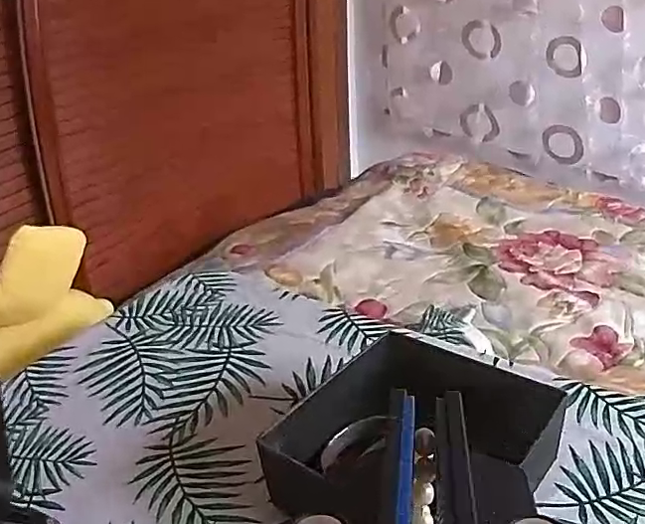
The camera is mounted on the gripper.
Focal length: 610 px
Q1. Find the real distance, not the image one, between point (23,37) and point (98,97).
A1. 19.7 centimeters

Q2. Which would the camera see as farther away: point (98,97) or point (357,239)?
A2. point (357,239)

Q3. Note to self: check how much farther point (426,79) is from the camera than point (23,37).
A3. 143.7 centimeters

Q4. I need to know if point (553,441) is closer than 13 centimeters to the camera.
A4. no

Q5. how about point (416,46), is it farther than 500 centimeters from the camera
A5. no

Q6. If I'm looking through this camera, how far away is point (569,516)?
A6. 30.9 centimeters

